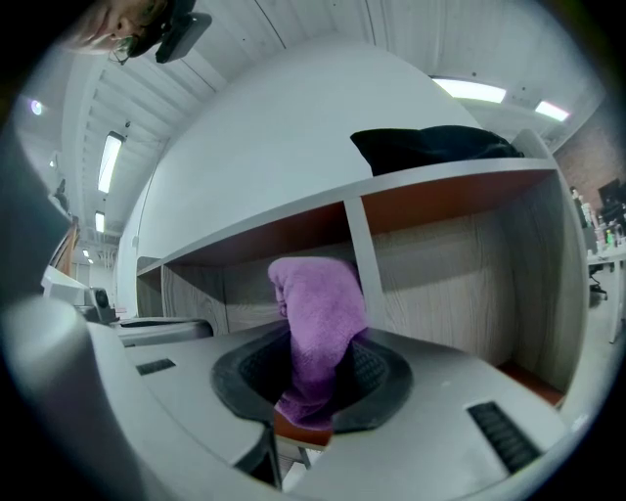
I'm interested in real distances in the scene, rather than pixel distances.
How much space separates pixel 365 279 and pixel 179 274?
0.997ft

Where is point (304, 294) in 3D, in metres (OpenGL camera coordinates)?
(-0.005, -0.029, -0.086)

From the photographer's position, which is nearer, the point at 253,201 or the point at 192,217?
the point at 253,201

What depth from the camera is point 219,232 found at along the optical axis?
0.443ft

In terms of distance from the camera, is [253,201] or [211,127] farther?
[211,127]

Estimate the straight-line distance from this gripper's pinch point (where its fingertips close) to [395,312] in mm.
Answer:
153

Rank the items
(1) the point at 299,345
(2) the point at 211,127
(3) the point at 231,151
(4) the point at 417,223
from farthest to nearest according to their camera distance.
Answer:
(2) the point at 211,127 > (3) the point at 231,151 > (4) the point at 417,223 > (1) the point at 299,345

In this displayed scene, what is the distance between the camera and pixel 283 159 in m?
0.302

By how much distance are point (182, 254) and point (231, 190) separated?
0.252 metres

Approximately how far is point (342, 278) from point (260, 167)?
344 mm

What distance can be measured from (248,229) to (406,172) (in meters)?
0.129

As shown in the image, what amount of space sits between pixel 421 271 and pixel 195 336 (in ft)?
0.880

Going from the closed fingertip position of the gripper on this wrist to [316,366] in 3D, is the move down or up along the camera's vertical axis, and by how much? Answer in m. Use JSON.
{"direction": "down", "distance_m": 0.018}

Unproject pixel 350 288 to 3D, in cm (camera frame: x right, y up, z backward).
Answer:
(2.5, -2.8, -9.1)

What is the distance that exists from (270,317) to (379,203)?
0.254m

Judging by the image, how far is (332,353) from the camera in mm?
71

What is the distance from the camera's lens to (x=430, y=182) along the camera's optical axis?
0.260 ft

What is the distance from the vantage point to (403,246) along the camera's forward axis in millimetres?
193

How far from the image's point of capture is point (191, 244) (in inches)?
6.05

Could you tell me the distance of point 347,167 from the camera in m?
0.244

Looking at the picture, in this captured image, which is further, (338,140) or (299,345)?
(338,140)

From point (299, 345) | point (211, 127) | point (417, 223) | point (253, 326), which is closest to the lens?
point (299, 345)

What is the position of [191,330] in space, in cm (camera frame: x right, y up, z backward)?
(-9.7, -6.8, -8.8)

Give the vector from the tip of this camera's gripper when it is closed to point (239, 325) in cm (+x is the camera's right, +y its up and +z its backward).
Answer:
(-14.9, -11.7, -16.5)

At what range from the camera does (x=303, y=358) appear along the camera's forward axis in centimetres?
7.3

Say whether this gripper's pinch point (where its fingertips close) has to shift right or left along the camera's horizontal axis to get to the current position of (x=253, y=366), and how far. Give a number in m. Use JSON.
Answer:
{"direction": "left", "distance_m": 0.020}

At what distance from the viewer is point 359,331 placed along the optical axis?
78 mm
